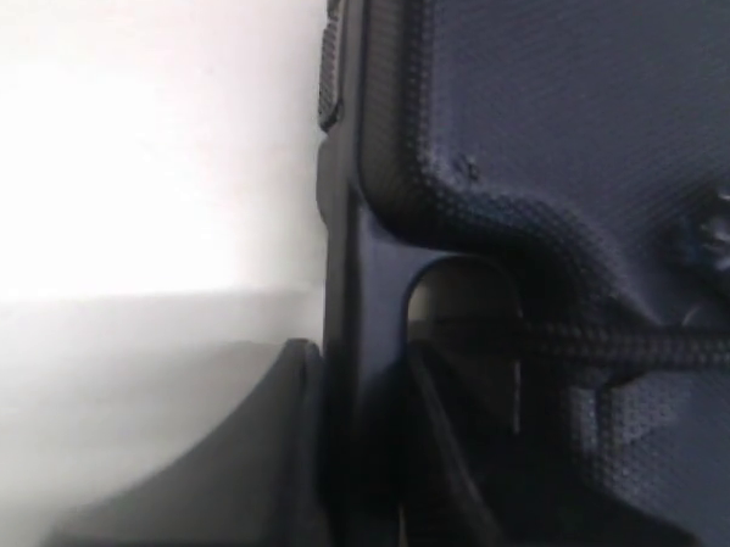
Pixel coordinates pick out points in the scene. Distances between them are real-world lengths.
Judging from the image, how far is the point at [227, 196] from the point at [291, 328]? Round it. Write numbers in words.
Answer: four centimetres
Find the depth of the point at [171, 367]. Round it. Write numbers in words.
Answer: seventeen centimetres
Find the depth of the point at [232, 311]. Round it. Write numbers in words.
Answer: eighteen centimetres
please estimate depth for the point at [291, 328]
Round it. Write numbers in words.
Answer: eighteen centimetres
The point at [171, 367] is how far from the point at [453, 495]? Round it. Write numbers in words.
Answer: twelve centimetres
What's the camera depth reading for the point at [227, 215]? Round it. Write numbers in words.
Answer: eighteen centimetres
